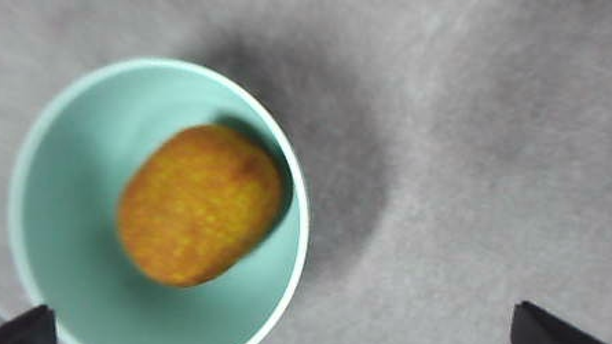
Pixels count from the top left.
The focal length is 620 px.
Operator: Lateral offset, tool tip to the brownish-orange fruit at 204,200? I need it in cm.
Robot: It's 3.1 cm to the left.
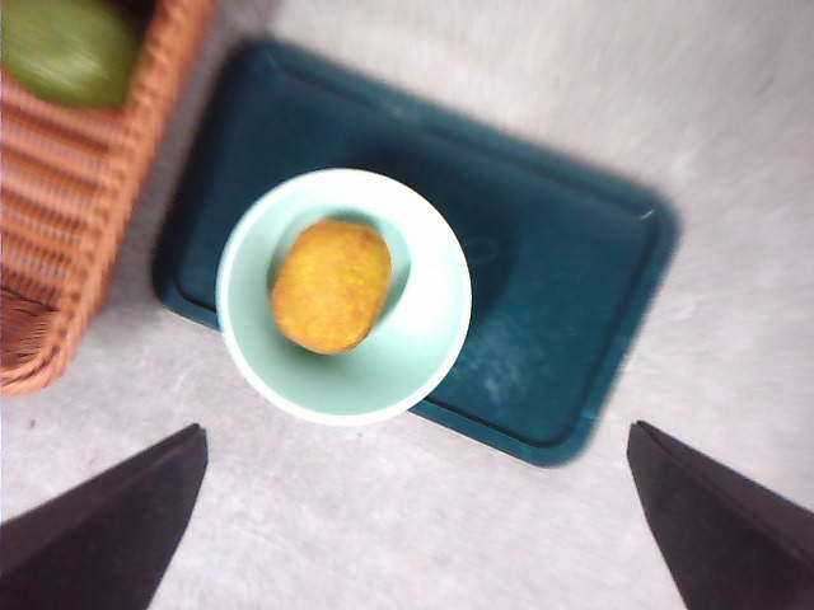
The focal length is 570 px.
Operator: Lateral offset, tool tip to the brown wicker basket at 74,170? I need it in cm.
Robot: It's 19.1 cm to the left.
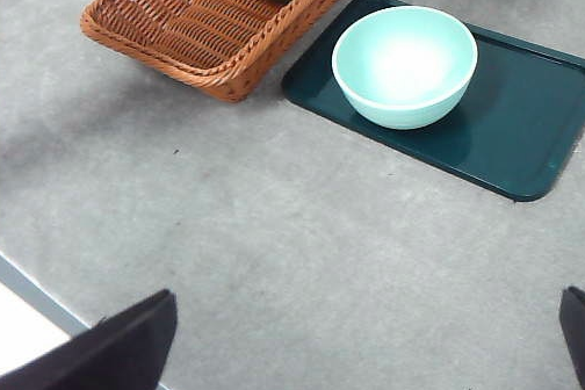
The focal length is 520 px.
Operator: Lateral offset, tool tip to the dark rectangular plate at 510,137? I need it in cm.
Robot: It's 12.0 cm to the right.
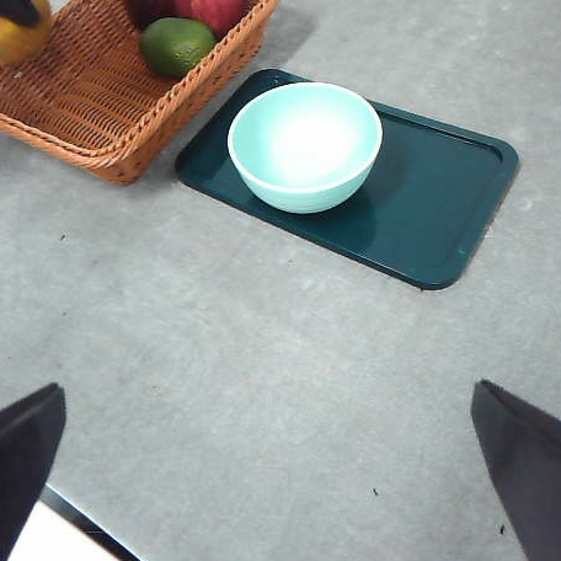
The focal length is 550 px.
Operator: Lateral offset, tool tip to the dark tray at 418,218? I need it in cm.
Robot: It's 12.1 cm to the right.
